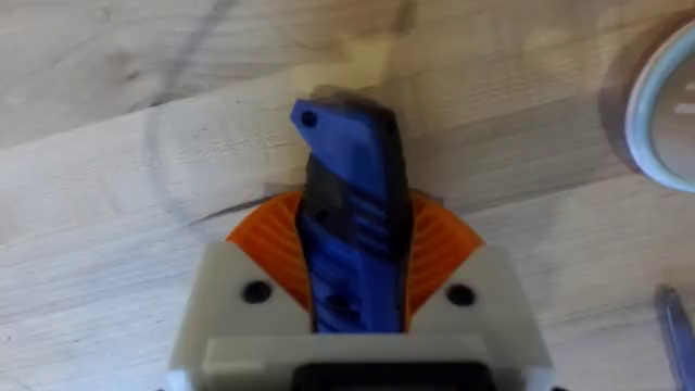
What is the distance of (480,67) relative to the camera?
184 millimetres

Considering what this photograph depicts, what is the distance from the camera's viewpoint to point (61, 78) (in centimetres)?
18.7

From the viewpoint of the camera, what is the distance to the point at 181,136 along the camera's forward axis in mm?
195

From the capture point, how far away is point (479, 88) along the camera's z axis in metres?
0.19

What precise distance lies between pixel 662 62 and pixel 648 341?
6.23 inches

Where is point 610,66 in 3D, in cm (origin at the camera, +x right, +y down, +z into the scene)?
(11.9, -5.7, 18.3)

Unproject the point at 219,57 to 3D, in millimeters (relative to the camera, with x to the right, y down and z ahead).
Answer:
(-61, -62, 184)

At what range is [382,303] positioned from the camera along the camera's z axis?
0.620 ft

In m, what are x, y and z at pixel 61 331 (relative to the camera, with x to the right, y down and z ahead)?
(-0.169, 0.082, 0.231)

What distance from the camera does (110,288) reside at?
0.22 m

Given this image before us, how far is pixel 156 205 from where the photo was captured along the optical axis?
206mm

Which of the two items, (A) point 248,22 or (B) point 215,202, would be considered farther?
(B) point 215,202

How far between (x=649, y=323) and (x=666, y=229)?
5.8 centimetres

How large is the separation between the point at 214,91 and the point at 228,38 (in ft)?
0.08

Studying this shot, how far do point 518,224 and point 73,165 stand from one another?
229 mm

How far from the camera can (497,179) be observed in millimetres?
200

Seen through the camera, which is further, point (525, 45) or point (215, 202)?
point (215, 202)

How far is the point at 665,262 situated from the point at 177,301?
267 mm

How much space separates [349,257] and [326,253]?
11mm

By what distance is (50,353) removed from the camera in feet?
0.77

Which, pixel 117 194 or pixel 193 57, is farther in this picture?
pixel 117 194
